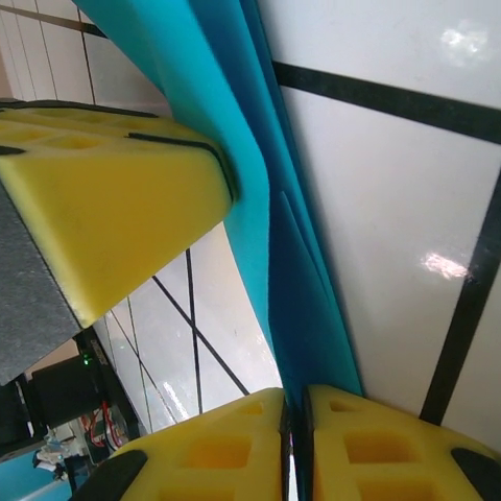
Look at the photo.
Gripper needs to face the paper @ (305, 303). What's the shift across and up/down? Reply in plain English. Along its own axes, the gripper should go toward the paper @ (305, 303) by 0.001 m right and 0.025 m up.
